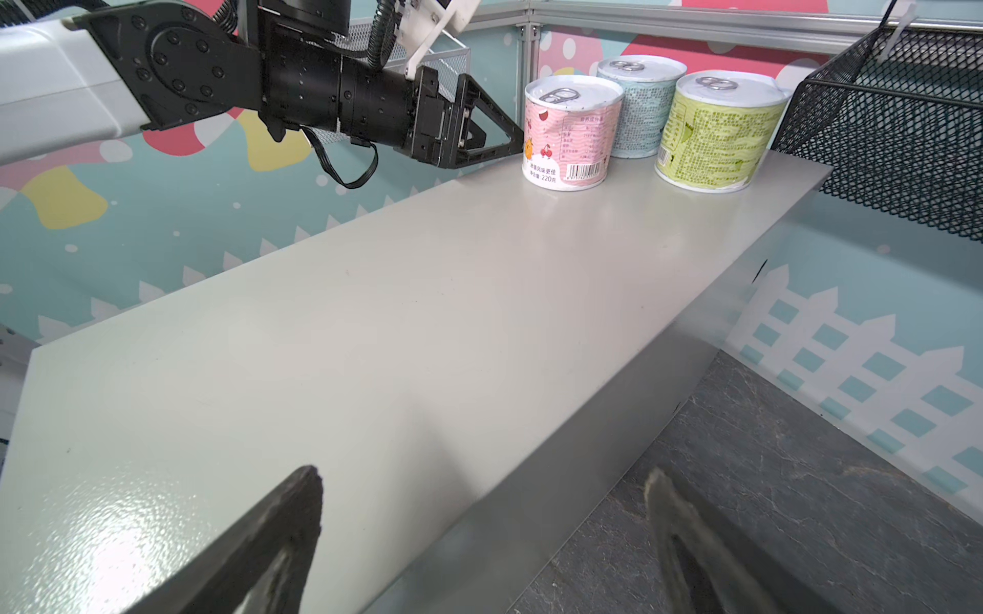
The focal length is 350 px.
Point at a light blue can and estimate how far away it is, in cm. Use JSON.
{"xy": [646, 75], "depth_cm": 29.1}
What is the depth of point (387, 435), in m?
0.14
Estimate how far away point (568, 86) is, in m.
0.28
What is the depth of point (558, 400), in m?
0.15
